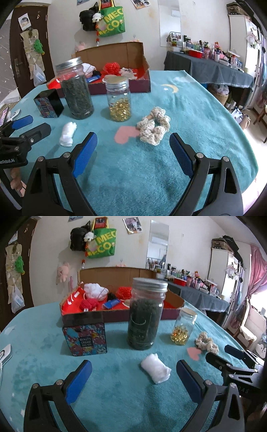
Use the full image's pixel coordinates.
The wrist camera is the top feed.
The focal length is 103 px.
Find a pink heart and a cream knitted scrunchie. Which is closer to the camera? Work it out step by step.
Pink heart: at (126, 133), depth: about 17.1 cm
Cream knitted scrunchie: at (153, 128), depth: about 14.7 cm
Comparison: 14.7 < 17.1
Closer: cream knitted scrunchie
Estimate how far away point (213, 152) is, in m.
0.115
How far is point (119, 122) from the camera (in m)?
0.195
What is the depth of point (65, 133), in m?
0.148
